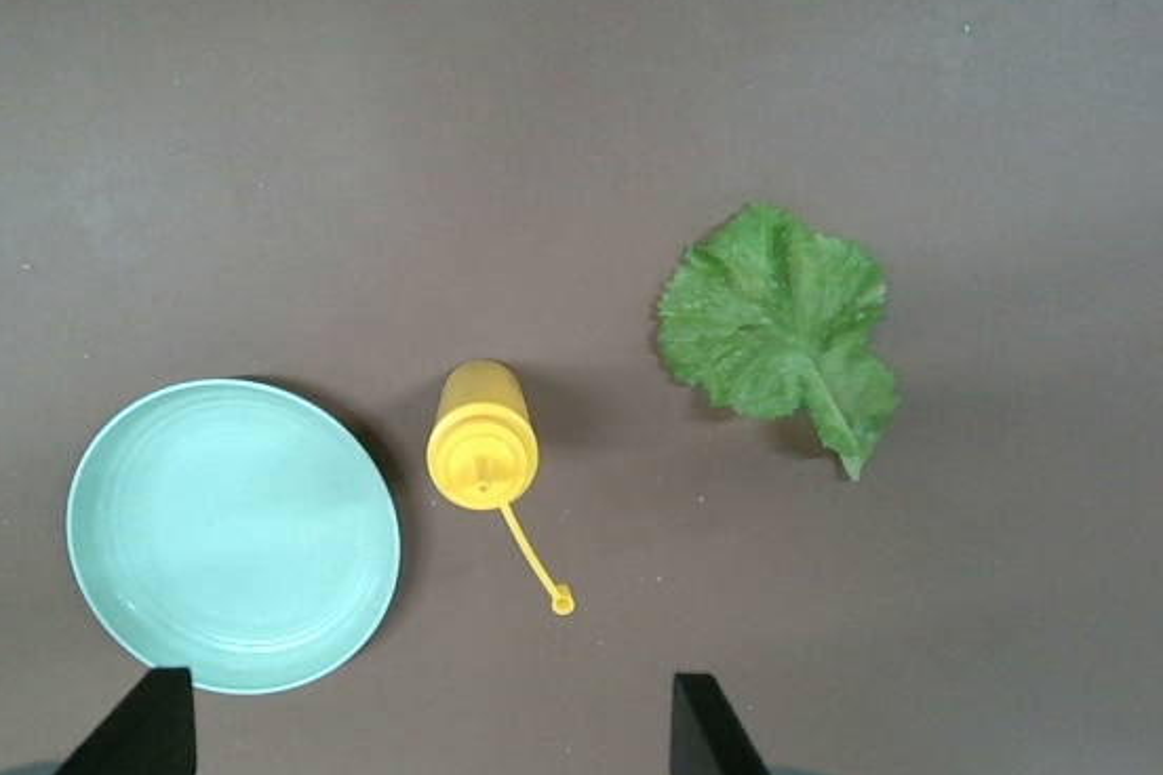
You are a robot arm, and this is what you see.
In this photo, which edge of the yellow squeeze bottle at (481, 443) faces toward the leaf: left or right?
right
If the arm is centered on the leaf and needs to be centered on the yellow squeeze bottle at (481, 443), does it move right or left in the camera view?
left
